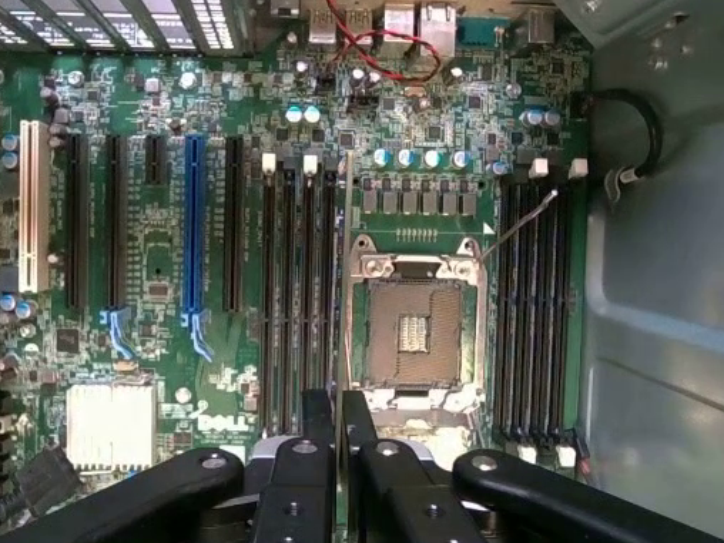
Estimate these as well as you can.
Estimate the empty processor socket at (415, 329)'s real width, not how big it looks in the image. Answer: 4.8 centimeters
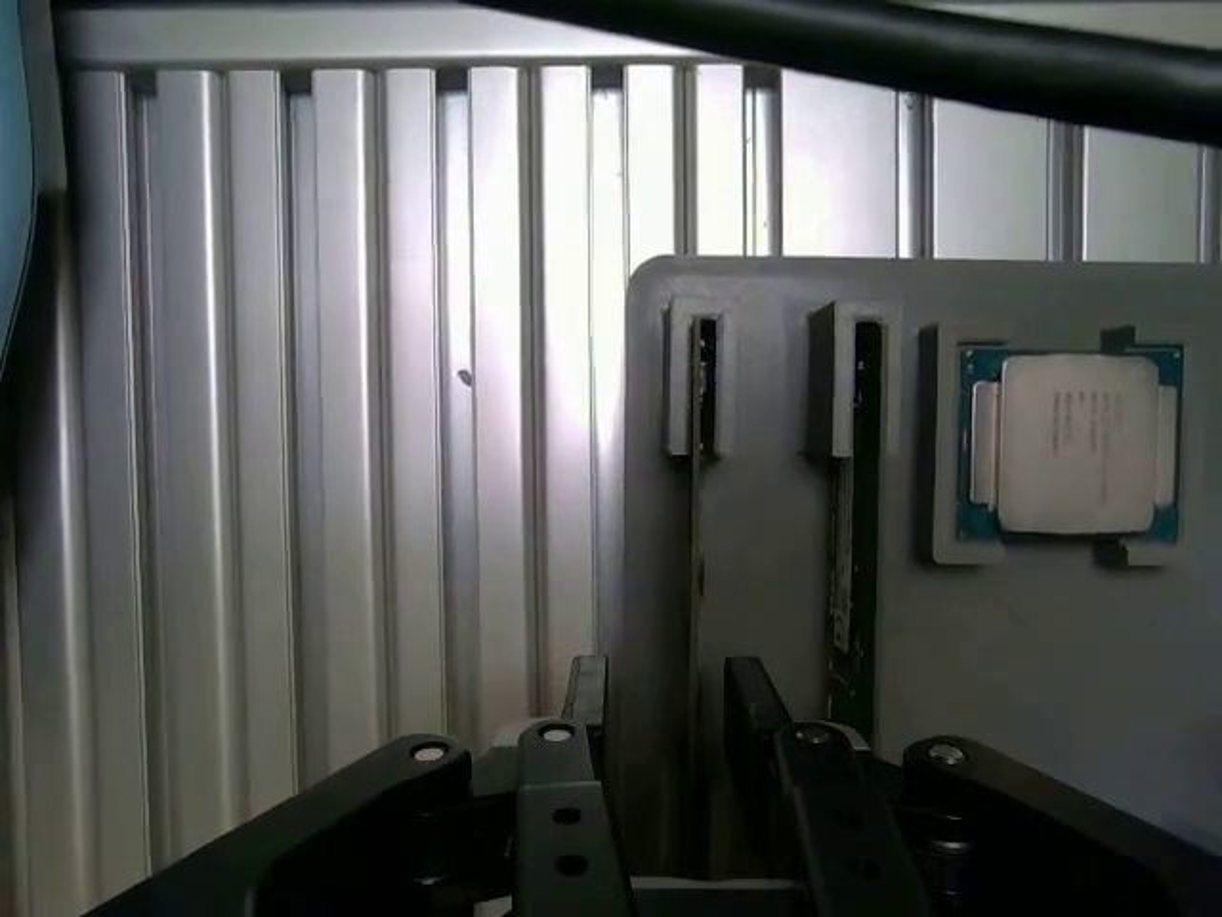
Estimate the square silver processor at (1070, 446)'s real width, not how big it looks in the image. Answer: 3.9 centimeters
